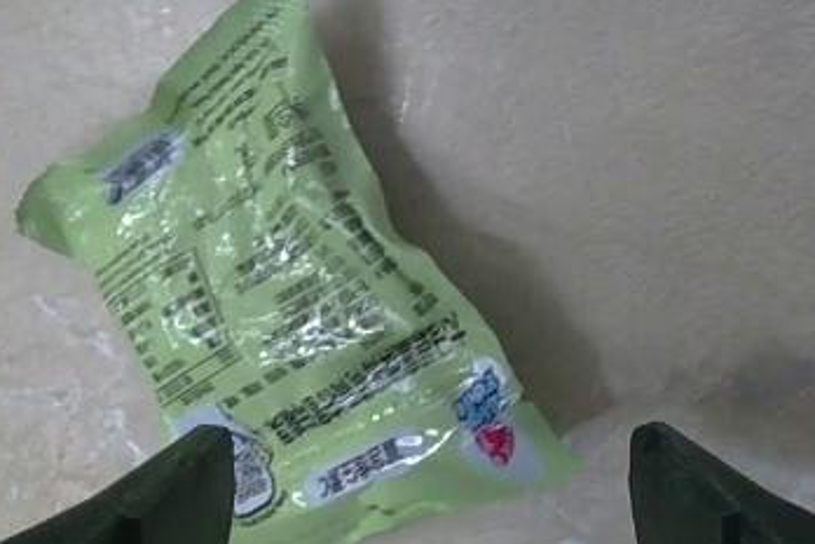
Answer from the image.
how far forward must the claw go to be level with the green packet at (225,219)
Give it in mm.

~50 mm

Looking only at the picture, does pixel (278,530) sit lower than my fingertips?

yes

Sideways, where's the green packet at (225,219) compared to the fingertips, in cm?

4.0 cm left

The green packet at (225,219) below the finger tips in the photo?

no

